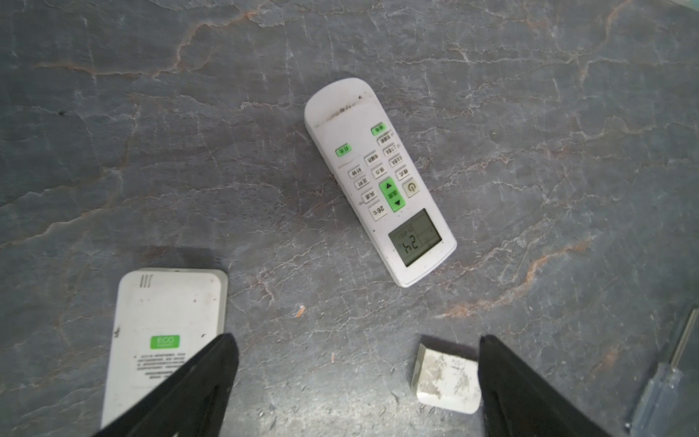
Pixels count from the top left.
Between the white battery cover at pixel (446, 378) and the white remote control at pixel (166, 341), the one closer to the camera is the white remote control.
Along the optical axis, the point at (565, 102) is offset behind the point at (96, 172) by 8.6 cm.
The z-distance from the camera to the point at (274, 117) is 18.4 cm.
Relative to the camera, the point at (603, 298) sits at a depth of 23.4 cm.
Measured in 3D, the distance from the white battery cover at pixel (446, 378) to the white remote control at pixel (166, 341) is 18.9 cm.
The estimated depth of the point at (87, 115) from the camera is 15.8 cm.
The depth of the point at (438, 23) is 21.9 cm.
